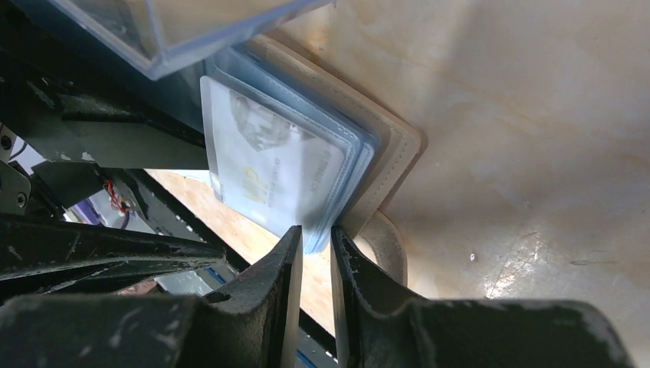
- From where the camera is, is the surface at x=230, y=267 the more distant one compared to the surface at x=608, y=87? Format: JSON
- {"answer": true}
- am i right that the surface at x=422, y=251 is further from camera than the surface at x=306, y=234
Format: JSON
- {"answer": false}
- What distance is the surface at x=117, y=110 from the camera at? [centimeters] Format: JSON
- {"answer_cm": 11.5}
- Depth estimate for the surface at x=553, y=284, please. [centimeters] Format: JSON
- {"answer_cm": 9.7}
